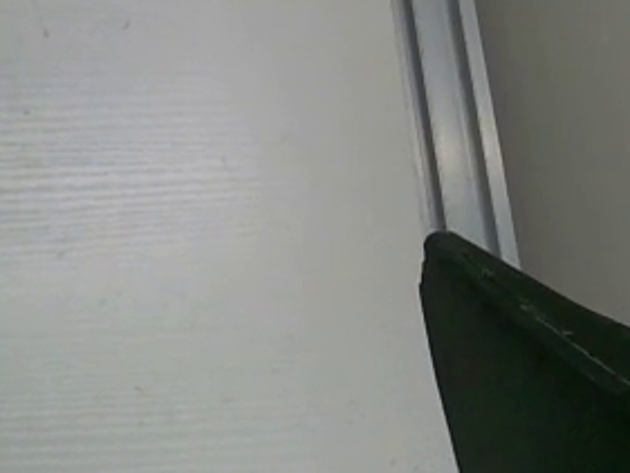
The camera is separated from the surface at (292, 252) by 40.4 centimeters.
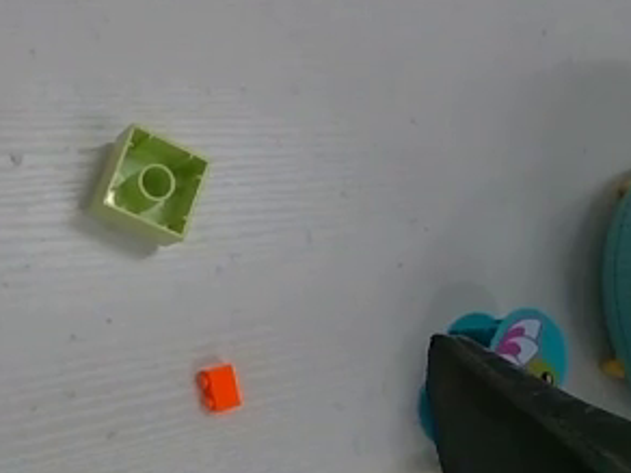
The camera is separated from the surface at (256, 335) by 32.3 centimeters.
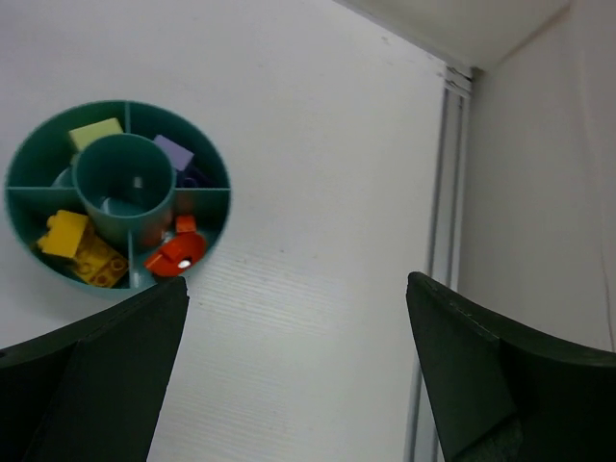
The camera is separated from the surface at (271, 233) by 40.4 centimeters.
